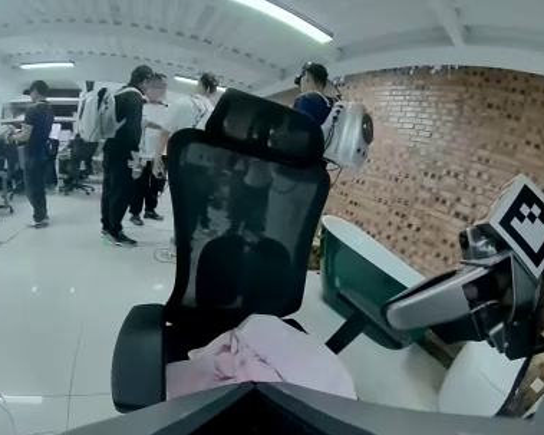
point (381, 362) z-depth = 3.9 ft
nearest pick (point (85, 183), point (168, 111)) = point (168, 111)
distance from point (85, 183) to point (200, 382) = 14.9 ft
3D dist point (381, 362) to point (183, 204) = 5.1 ft
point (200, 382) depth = 1.1 ft
